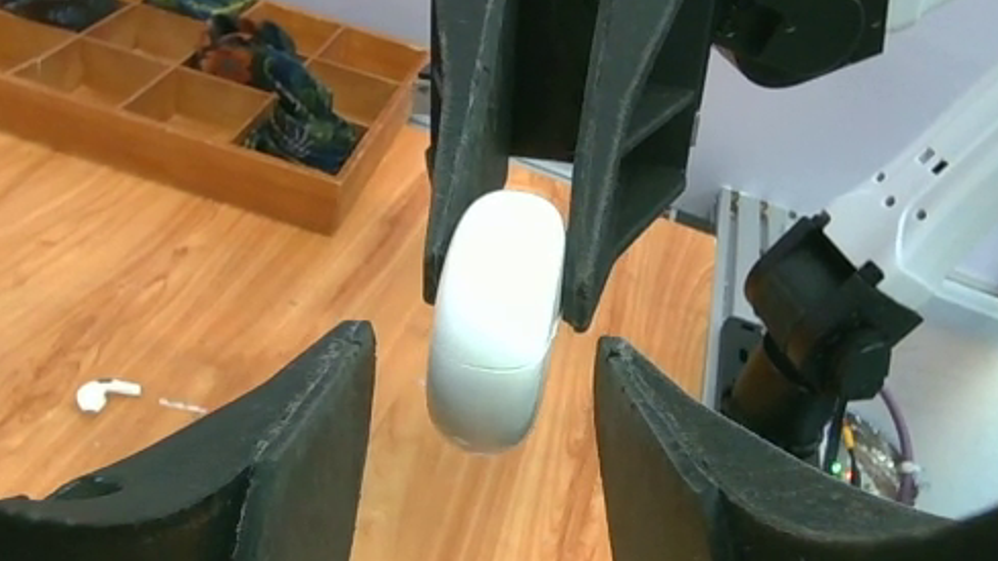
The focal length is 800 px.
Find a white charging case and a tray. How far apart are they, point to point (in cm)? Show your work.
White charging case: pixel (499, 288), depth ≈ 12.9 cm
Tray: pixel (5, 80), depth ≈ 57.2 cm
Gap across the image ≈ 37.0 cm
Depth gap = 57.2 − 12.9 = 44.3 cm
Distance = √(gap across the image² + depth gap²) = √(37.0² + 44.3²) = 57.7 cm
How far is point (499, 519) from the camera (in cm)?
43.9
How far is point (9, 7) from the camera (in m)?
0.637
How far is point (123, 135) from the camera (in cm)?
57.9
